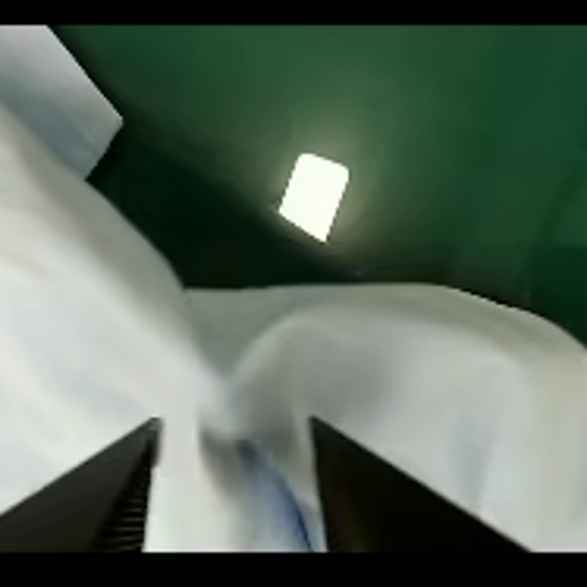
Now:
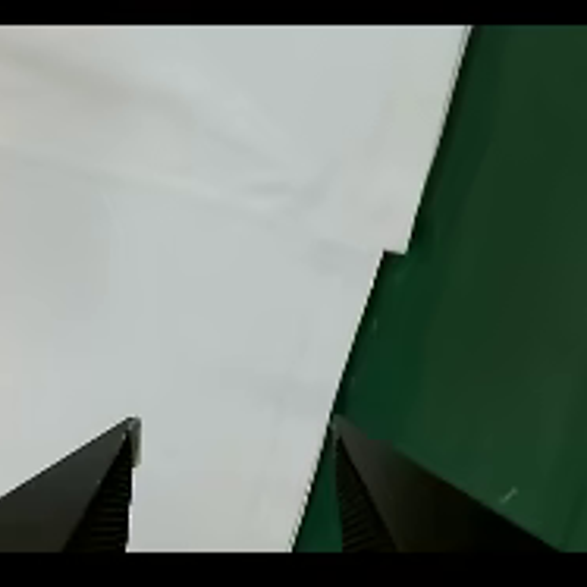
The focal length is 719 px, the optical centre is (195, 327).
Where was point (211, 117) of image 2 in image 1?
out of view
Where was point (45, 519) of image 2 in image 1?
on the gripper
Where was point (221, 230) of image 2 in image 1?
out of view
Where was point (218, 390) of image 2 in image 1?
out of view
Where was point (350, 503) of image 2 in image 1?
on the gripper
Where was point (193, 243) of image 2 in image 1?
out of view
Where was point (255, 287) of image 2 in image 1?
out of view
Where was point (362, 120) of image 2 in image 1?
out of view
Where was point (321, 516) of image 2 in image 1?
out of view
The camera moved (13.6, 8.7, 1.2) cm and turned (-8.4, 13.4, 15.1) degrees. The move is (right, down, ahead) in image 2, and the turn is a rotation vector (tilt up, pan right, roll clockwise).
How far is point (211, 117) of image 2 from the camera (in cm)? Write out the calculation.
Match in image 1: out of view, so can't triangulate
Depth ≈ 26.6 cm
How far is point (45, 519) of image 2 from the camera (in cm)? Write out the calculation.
Match in image 1: it moves with the camera, so can't triangulate
Depth ≈ 11.1 cm
